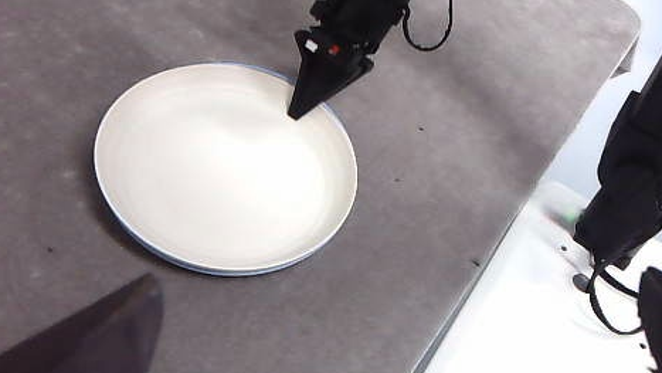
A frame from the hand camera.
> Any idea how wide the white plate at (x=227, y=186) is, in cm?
20.7 cm
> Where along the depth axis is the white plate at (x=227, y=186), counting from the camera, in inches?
20.9 in
